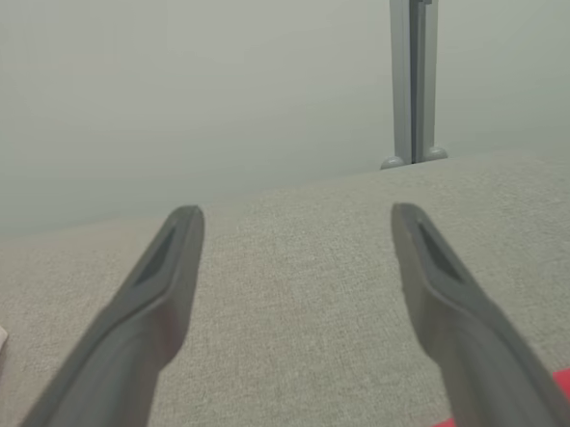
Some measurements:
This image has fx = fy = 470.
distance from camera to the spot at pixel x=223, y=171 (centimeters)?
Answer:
68.4 cm
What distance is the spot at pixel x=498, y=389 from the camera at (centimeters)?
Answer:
6.3 cm
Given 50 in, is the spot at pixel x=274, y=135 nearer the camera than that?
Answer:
yes
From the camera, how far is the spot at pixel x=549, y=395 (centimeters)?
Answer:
6.2 cm
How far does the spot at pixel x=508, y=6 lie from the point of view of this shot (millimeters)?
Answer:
638 mm
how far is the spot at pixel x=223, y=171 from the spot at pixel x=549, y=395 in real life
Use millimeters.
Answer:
640 mm
